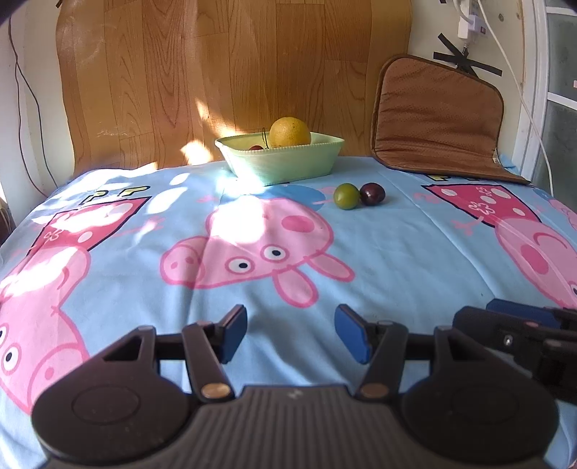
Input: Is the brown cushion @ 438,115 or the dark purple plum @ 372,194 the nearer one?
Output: The dark purple plum.
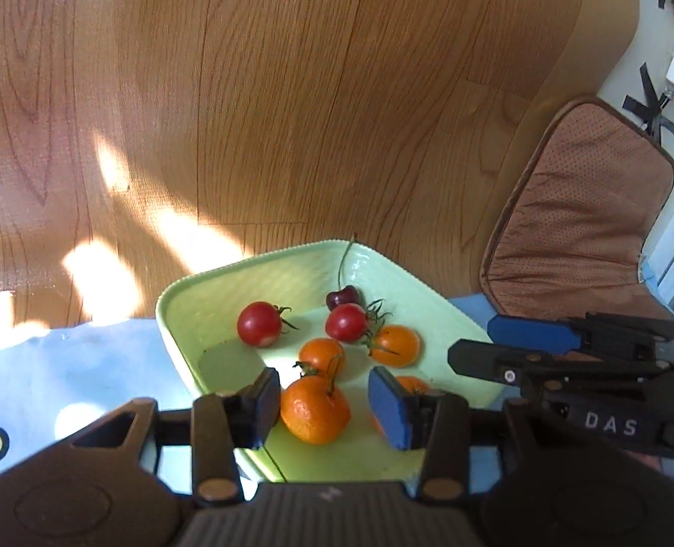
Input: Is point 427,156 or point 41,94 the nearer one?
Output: Point 41,94.
